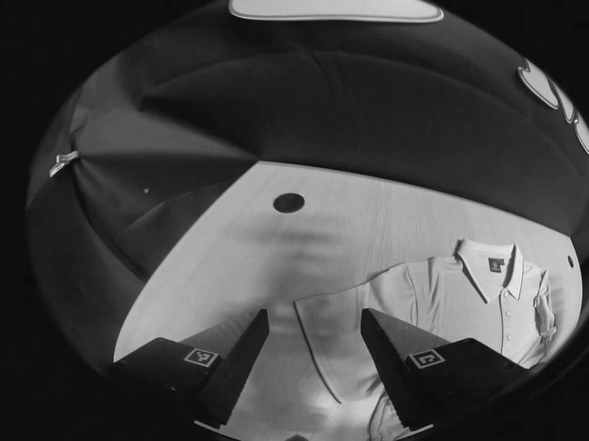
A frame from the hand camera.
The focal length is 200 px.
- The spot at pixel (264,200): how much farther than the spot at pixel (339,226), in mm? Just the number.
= 60
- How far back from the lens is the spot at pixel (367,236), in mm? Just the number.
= 258
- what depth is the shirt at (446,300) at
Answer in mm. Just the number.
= 159
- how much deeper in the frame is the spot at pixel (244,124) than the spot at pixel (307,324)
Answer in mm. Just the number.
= 134
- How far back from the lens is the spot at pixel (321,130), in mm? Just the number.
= 283
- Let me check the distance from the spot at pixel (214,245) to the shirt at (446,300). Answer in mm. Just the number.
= 320
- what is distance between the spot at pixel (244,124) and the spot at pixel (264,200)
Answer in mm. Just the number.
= 162
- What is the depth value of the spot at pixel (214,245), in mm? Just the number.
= 269
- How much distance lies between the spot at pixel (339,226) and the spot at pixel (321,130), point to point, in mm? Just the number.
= 177
